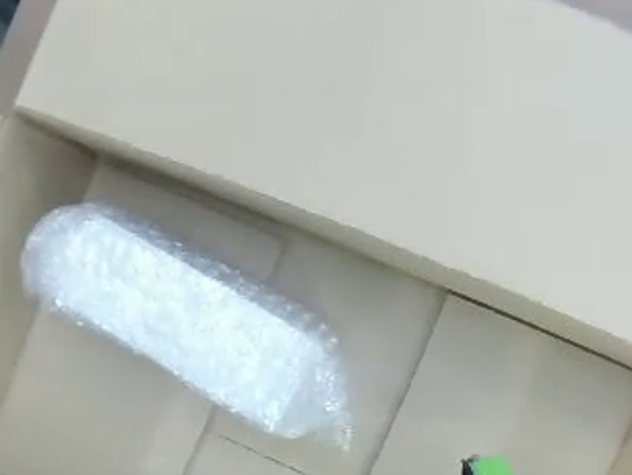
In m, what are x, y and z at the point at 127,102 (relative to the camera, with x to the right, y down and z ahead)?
(-0.082, -0.060, 0.319)

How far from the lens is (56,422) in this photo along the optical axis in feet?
1.367

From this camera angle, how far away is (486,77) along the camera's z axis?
29.8 cm

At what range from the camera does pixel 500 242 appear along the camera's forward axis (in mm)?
294

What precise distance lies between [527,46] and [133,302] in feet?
0.683

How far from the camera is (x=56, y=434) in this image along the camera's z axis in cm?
41.6

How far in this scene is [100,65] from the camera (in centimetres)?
32.2

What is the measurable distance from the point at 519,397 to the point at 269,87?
0.208 m

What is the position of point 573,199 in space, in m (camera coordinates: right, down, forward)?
(0.104, -0.016, 0.291)

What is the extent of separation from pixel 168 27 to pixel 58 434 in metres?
0.249

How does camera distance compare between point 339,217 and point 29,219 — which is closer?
point 339,217

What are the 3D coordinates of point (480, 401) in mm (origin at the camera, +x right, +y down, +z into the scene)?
(89, 86, 386)

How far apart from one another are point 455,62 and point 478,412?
18.6cm

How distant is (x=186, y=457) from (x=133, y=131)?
0.629 ft

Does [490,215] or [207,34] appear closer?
[490,215]

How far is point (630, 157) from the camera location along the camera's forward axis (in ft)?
0.947

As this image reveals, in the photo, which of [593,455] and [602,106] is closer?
[602,106]

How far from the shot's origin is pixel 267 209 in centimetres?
36.3

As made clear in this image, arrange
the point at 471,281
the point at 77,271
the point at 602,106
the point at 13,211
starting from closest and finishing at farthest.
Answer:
the point at 602,106
the point at 471,281
the point at 77,271
the point at 13,211

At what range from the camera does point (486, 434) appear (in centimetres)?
38.4

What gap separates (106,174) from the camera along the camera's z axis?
427 millimetres

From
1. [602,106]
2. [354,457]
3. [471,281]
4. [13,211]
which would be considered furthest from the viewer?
[354,457]

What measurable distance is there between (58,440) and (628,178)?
34.0 centimetres
